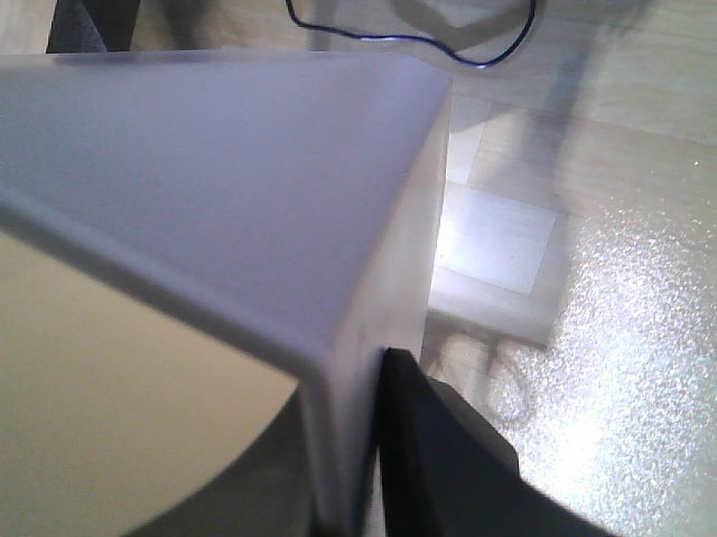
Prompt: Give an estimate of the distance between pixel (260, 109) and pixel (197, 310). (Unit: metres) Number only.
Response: 0.063

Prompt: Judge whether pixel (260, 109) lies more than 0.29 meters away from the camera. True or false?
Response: False

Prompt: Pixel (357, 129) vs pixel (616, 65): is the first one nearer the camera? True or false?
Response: True

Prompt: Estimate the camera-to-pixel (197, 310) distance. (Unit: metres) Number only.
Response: 0.083

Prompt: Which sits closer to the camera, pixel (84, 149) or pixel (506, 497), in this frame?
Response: pixel (506, 497)

